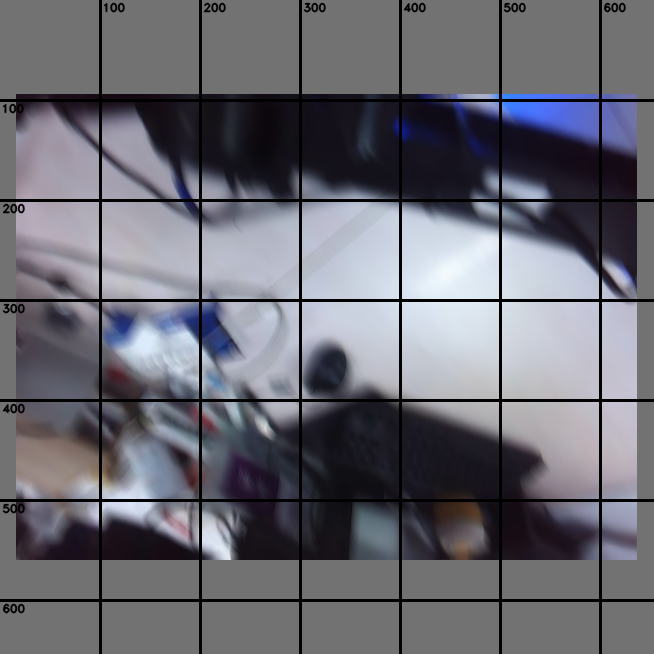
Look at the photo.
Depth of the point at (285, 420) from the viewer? 32.6 inches
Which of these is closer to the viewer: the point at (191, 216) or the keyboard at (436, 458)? the point at (191, 216)
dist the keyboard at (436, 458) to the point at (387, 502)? 7.0 inches
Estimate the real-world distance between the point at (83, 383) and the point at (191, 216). 11.6 inches
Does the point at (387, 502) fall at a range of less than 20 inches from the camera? no
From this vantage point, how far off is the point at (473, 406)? 29.9 inches
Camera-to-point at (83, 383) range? 25.7 inches
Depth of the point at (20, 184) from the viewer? 21.4 inches
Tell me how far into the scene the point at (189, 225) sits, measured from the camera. 22.2 inches
